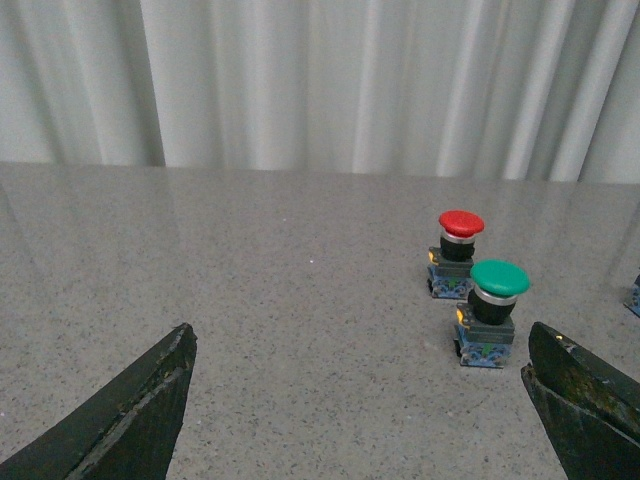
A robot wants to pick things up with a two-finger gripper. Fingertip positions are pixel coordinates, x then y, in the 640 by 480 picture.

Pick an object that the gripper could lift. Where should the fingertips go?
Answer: [[448, 296], [535, 322]]

